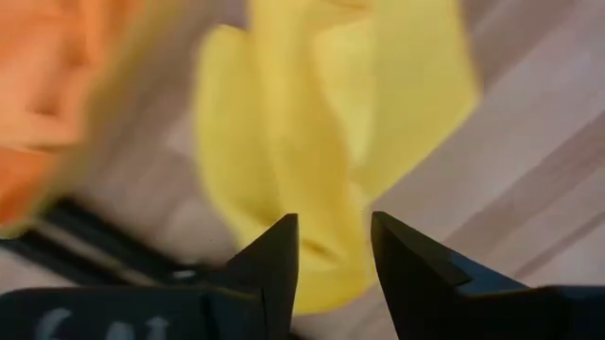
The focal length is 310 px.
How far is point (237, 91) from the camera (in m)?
0.238
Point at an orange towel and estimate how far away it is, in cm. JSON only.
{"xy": [60, 33], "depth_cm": 18.8}
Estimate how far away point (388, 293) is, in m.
0.089
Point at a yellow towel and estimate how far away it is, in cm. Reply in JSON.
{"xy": [337, 89], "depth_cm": 23.4}
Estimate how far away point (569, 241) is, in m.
0.306
